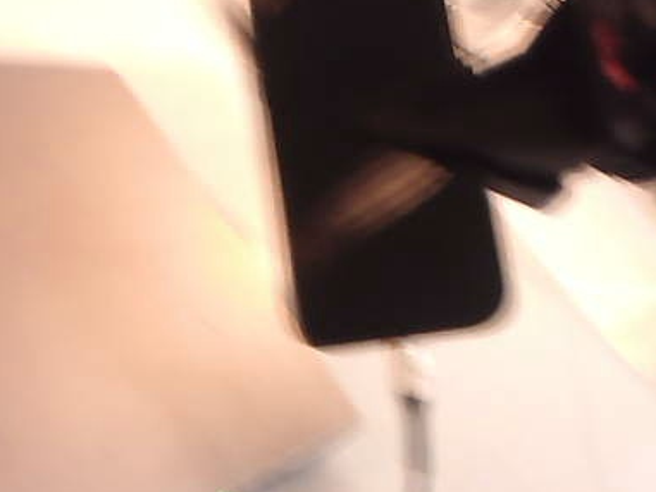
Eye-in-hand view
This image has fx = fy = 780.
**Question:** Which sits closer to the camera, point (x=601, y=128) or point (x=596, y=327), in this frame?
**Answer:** point (x=601, y=128)

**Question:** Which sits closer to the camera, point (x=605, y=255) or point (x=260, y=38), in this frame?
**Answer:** point (x=260, y=38)

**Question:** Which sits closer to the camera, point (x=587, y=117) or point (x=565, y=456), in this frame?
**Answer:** point (x=587, y=117)

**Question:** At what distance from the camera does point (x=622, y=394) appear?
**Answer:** about 0.551 m

